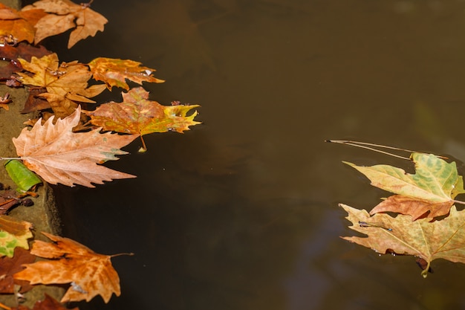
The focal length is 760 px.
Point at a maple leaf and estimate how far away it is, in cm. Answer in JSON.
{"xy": [70, 152], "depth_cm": 83.9}
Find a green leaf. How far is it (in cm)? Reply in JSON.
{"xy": [420, 183], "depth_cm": 85.4}
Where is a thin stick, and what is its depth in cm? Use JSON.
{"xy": [376, 146], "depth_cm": 94.0}
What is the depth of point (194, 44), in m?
1.06
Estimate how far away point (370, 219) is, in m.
0.84
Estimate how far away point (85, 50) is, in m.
1.04
